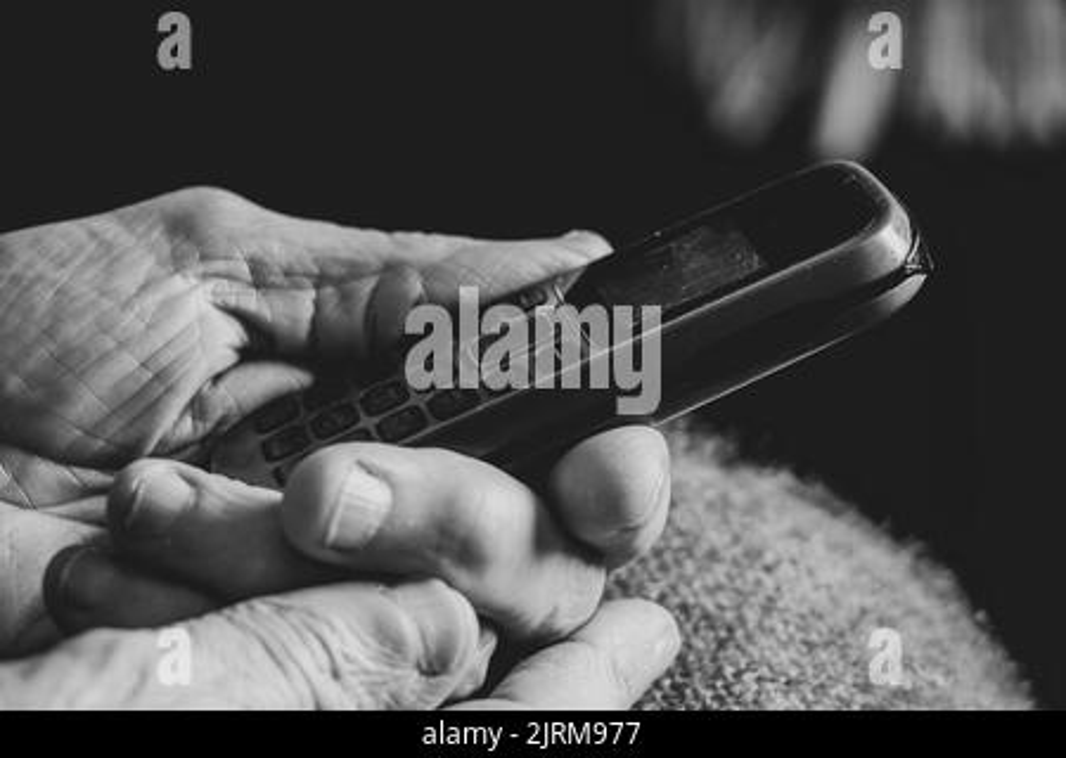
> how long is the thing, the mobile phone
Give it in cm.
about 10.1 centimeters
